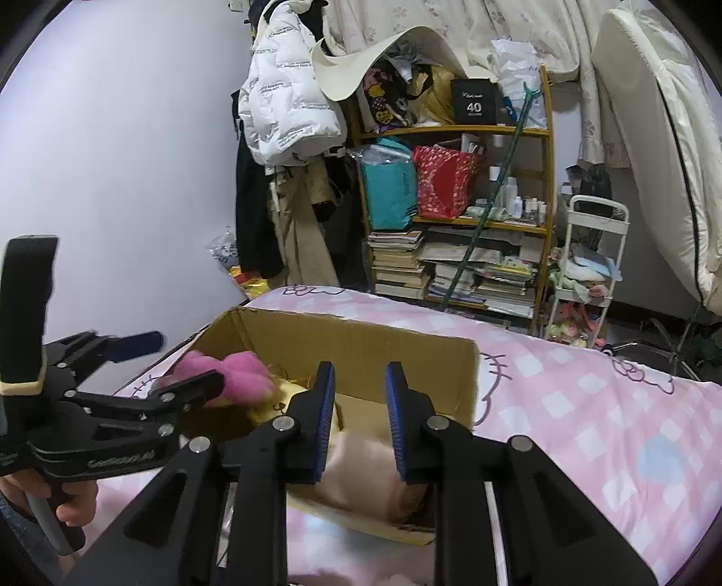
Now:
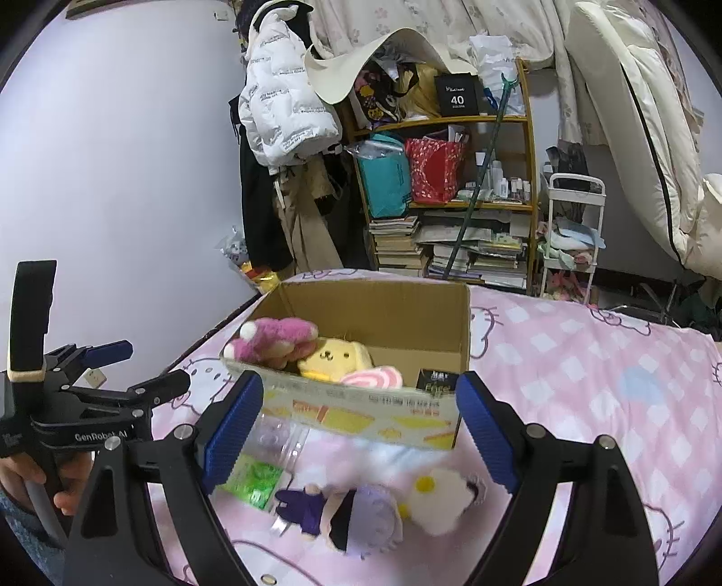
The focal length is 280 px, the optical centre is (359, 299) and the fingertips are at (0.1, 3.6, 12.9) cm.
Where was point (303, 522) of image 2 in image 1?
out of view
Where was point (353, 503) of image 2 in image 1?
out of view
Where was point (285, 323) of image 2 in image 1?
[228, 366]
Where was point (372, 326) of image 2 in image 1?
[347, 372]
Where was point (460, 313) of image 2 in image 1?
[462, 371]
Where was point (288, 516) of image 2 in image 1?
out of view
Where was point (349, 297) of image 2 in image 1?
[319, 335]
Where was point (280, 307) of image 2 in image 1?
[232, 336]
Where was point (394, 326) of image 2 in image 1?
[373, 378]
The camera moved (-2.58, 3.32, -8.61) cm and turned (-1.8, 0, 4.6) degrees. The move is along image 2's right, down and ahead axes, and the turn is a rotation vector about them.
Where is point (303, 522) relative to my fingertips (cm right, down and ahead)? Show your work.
In image 1: out of view, so can't triangulate
Depth by eye ≈ 18.0 cm
Right of the camera ≈ -4.9 cm
Down from the camera ≈ 19.3 cm
From the fingertips = (right, down, depth) - fingertips = (-4.9, 19.3, 18.0) - (0.1, 3.6, 12.9) = (-5.0, 15.7, 5.1) cm
Would the fingertips close on that exact spot? no
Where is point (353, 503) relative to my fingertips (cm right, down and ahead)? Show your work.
In image 1: out of view, so can't triangulate
Depth by eye ≈ 18.3 cm
Right of the camera ≈ -0.5 cm
Down from the camera ≈ 16.7 cm
From the fingertips = (right, down, depth) - fingertips = (-0.5, 16.7, 18.3) - (0.1, 3.6, 12.9) = (-0.6, 13.1, 5.4) cm
Would the fingertips close on that exact spot? no
